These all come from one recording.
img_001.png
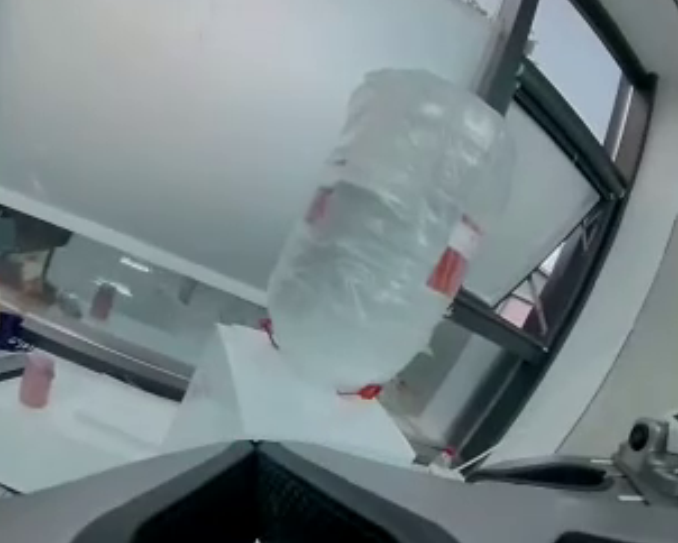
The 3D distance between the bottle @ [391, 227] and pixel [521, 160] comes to 117.9 centimetres.
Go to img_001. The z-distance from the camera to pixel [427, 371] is 156.0 centimetres.
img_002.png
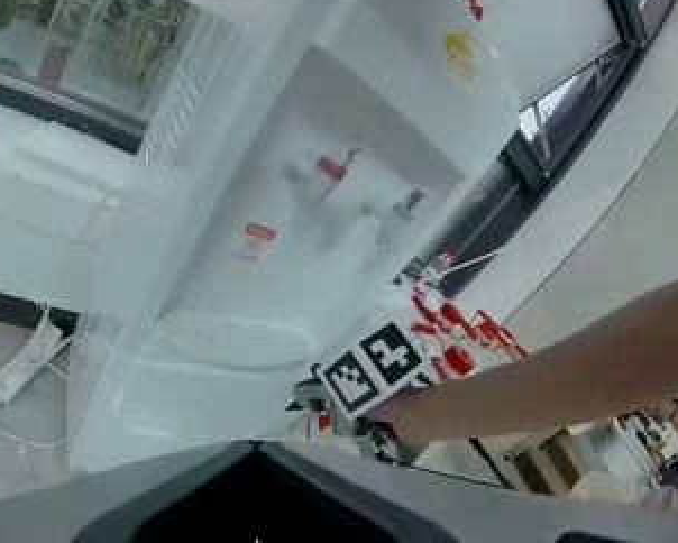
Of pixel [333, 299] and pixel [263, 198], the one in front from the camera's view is pixel [263, 198].
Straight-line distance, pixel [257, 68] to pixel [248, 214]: 13.6 centimetres.
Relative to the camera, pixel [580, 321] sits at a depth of 121.5 centimetres.
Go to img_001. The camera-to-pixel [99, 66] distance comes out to 71.2 centimetres.
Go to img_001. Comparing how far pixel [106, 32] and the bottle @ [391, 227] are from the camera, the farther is pixel [106, 32].
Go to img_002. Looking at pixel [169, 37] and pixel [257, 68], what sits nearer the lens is pixel [257, 68].
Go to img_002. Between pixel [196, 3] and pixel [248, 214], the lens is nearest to pixel [248, 214].
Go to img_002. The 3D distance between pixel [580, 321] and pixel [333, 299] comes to 121.7 centimetres.
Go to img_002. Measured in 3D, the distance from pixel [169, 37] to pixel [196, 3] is 11.2 centimetres.
